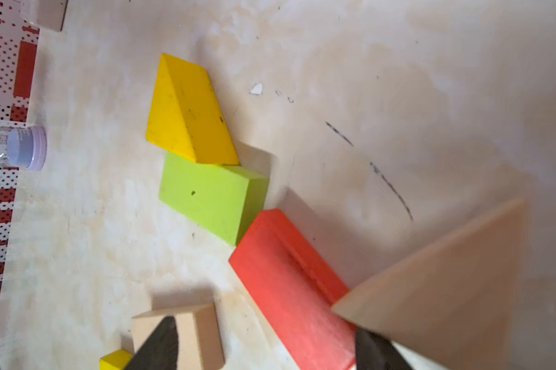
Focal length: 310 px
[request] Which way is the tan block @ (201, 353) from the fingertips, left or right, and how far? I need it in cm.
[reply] Left by 2.9 cm
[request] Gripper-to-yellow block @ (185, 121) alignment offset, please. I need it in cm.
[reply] Left by 3.4 cm, up by 4.1 cm
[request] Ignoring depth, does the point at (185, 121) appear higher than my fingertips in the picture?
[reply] Yes
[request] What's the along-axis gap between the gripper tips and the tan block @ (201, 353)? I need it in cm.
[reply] 3.2 cm
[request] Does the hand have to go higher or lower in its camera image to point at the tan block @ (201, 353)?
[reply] Down
